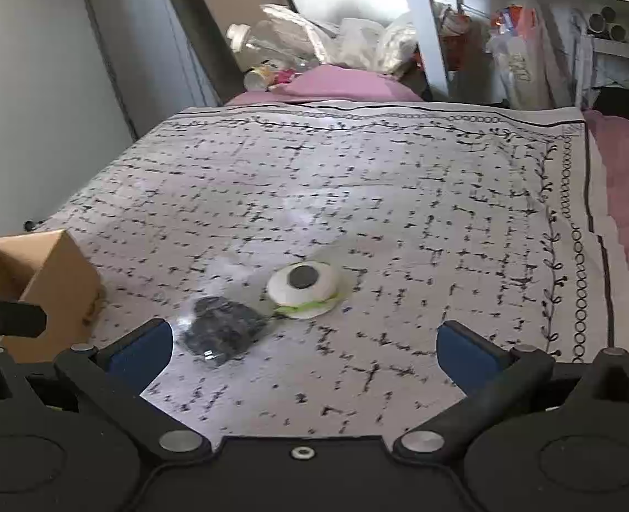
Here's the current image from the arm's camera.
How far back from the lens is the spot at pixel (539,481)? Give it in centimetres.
4.5 cm from the camera.

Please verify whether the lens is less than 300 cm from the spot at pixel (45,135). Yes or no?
Yes.

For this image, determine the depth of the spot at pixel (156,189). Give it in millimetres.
Its depth is about 587 mm.

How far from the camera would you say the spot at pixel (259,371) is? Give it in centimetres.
Depth: 31.4 cm.

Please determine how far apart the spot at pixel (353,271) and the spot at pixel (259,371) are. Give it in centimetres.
Close to 12.4 cm.

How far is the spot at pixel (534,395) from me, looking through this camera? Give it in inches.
3.0 in, roughly.

